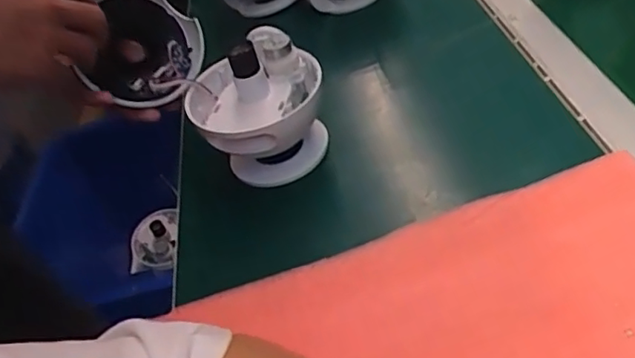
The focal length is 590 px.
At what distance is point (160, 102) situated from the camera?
538mm

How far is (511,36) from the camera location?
1.917 ft

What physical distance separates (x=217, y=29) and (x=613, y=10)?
2.119ft

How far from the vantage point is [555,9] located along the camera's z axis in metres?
0.72

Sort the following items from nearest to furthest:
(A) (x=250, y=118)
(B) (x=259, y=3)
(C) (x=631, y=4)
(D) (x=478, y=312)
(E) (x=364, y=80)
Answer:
(D) (x=478, y=312) < (A) (x=250, y=118) < (E) (x=364, y=80) < (C) (x=631, y=4) < (B) (x=259, y=3)

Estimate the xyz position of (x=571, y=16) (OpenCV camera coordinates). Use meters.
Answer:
(0.307, -0.196, 0.716)

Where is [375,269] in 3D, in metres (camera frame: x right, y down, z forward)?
(0.040, 0.063, 0.412)

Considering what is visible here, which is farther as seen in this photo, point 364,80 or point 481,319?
point 364,80

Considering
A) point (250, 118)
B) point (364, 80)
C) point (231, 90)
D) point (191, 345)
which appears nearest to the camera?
point (191, 345)

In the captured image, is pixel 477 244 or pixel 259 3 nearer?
pixel 477 244

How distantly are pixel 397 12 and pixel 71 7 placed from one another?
1.349 ft

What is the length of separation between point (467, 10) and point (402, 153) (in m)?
0.26

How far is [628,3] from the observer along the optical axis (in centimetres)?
67.4

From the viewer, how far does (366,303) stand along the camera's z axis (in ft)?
1.31

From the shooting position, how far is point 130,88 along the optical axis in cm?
53.9

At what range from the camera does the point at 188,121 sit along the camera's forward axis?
48.7cm

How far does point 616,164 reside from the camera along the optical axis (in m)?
0.41

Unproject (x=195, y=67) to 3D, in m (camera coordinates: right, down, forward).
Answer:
(-0.116, -0.106, 0.565)

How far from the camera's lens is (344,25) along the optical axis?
2.466 ft

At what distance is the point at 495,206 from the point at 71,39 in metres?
0.34

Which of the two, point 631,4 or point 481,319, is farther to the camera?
point 631,4

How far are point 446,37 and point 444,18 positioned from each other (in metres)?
0.08

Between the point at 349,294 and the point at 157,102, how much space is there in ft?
0.85
